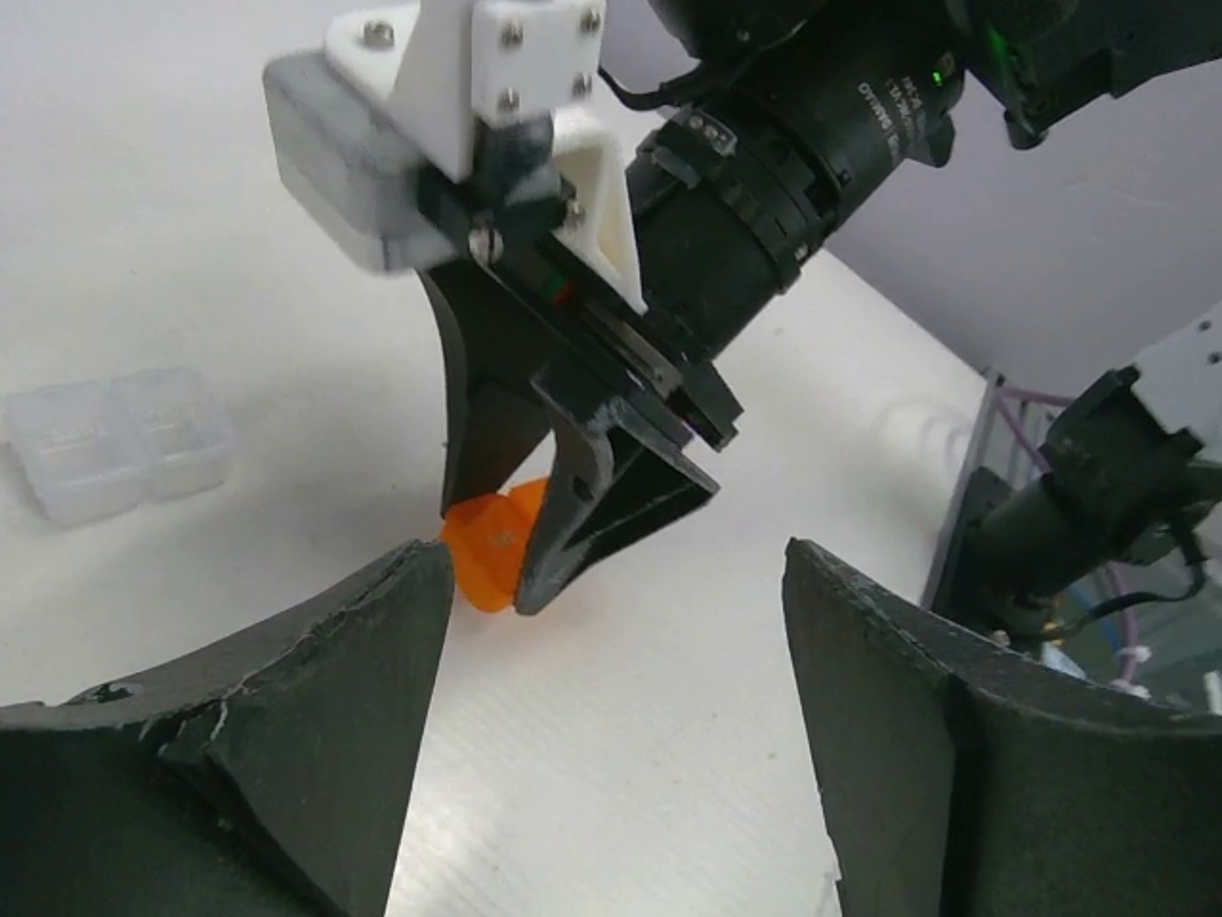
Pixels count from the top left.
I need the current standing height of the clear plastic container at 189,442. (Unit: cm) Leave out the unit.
2.3
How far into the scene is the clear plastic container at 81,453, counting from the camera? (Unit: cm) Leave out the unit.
22.8
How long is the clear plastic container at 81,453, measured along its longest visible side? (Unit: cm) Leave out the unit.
4.4
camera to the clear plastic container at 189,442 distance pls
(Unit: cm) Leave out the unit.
24.9
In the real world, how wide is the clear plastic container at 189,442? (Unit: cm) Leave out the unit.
2.7
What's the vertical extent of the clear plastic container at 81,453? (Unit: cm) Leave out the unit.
2.3
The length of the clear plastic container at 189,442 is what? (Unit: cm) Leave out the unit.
4.5
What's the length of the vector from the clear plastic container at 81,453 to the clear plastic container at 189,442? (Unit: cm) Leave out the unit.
3.1
